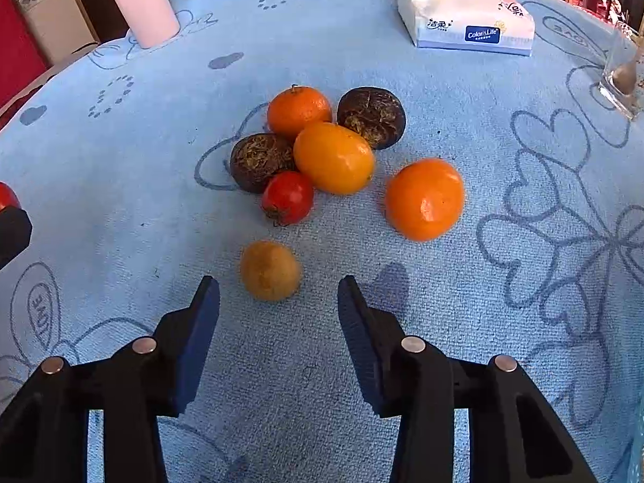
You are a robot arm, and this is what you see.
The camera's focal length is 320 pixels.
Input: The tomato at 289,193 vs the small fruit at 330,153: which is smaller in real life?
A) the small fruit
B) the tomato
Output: B
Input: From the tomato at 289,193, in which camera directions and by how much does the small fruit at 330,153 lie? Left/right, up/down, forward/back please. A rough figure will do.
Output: 20 millimeters to the right, 20 millimeters up, 3 millimeters back
